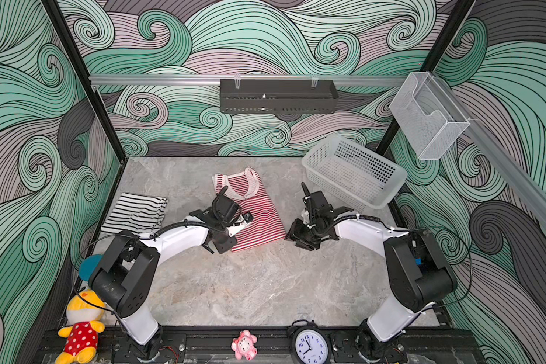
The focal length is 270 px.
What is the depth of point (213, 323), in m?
0.79
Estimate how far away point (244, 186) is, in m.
1.12
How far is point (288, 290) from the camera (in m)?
0.86
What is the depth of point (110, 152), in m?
1.18
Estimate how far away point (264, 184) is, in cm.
113.3
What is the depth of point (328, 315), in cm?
81.0
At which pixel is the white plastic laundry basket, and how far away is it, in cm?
(357, 173), 116.7 cm
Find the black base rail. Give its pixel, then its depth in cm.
(177, 345), 74.7 cm
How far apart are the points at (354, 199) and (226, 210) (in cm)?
52.6
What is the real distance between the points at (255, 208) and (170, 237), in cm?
52.6
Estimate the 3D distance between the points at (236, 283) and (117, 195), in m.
0.60
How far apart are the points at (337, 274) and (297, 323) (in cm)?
21.2
